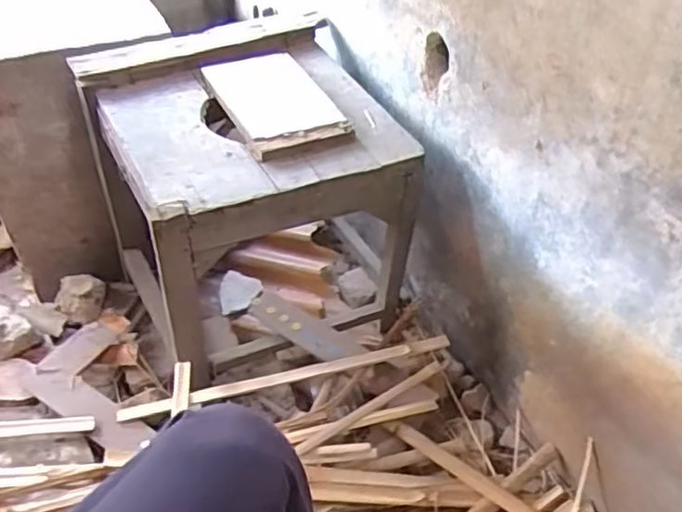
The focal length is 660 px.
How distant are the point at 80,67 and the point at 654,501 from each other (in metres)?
1.09

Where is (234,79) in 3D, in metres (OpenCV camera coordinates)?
(-0.180, -0.298, 1.137)

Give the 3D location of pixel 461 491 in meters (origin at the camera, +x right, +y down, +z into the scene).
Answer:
(0.188, 0.367, 1.001)

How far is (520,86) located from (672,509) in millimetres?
607

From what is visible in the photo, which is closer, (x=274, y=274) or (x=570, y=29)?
(x=570, y=29)

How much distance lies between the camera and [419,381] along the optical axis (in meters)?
1.08

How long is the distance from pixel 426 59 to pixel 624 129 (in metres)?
0.38

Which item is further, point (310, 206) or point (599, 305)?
point (310, 206)

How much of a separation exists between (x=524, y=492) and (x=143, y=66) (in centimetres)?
91.4

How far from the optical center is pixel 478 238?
104.3cm

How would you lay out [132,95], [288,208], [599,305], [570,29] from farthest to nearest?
[132,95] → [288,208] → [599,305] → [570,29]

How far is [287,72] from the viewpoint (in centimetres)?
114.3

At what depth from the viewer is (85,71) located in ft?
3.57

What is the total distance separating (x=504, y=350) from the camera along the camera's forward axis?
1.08 meters

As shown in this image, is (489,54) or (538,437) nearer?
(489,54)

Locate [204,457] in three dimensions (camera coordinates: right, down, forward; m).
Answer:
(-0.096, 0.142, 0.463)

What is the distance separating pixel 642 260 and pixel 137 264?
3.048 ft

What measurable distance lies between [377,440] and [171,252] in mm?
449

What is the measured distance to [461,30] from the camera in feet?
3.03

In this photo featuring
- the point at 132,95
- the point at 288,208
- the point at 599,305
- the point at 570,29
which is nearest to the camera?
the point at 570,29

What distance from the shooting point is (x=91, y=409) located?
1070mm

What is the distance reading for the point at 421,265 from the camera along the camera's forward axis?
123.4cm

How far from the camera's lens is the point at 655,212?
0.73m
